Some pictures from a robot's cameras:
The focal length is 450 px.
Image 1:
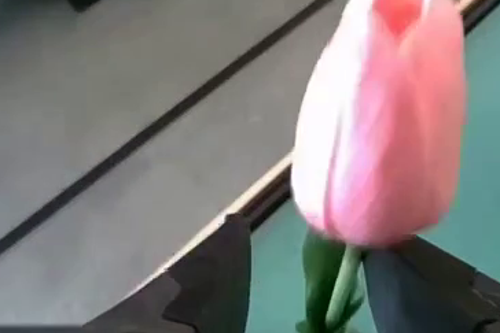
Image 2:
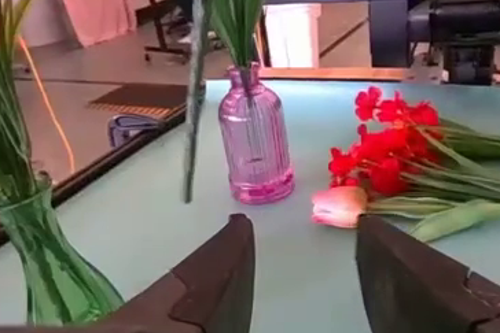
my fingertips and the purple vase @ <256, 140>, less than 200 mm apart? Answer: no
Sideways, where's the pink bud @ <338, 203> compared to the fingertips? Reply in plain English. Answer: Just about 48 mm to the right.
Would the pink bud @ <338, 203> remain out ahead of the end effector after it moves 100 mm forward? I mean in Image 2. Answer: yes
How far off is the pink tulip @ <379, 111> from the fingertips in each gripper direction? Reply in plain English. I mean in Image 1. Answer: 9 mm to the right, 37 mm up and 24 mm back from the fingertips.
